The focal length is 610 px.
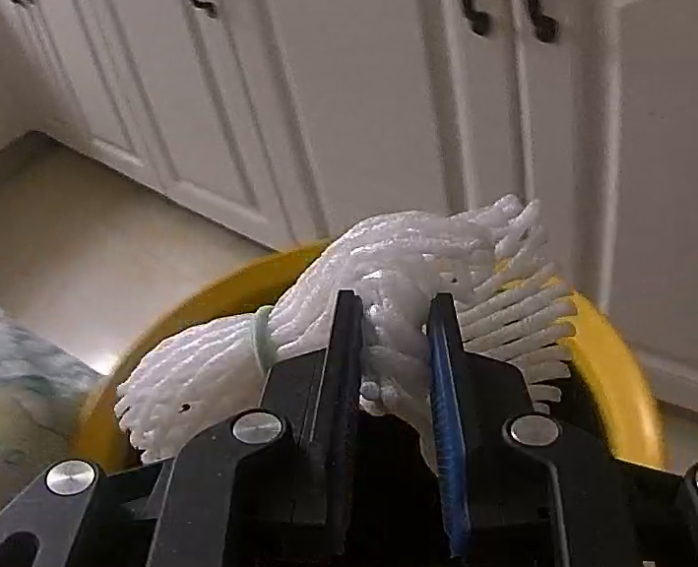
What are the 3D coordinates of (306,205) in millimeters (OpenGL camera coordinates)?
(-61, 111, -856)

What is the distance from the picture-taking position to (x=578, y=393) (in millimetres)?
274

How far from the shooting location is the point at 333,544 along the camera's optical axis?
7.1 centimetres

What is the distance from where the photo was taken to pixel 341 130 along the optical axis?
0.696 m

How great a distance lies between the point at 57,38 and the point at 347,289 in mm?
1289

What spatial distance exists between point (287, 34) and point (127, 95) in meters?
0.536

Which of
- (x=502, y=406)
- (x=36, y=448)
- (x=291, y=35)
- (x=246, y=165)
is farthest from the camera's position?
(x=246, y=165)

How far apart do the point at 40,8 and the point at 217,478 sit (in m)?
1.350

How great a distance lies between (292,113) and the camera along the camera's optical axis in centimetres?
73.7

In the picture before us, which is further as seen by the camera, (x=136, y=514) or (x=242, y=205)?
(x=242, y=205)

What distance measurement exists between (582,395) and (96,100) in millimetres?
1184

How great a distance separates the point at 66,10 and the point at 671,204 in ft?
3.593

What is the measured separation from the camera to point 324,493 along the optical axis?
2.94 inches

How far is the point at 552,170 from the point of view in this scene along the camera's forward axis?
1.747ft

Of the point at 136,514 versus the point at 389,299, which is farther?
the point at 389,299

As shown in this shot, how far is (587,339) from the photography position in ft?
0.876

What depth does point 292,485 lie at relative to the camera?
76mm

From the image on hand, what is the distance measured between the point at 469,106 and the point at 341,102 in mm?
173

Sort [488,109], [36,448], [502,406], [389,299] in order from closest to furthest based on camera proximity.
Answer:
[502,406] → [389,299] → [36,448] → [488,109]

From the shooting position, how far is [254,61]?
714 mm

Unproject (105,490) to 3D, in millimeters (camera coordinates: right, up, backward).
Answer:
(-32, -29, -73)

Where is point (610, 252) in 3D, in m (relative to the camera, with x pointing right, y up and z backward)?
(0.255, 0.024, -0.554)

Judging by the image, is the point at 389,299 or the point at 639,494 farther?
the point at 389,299
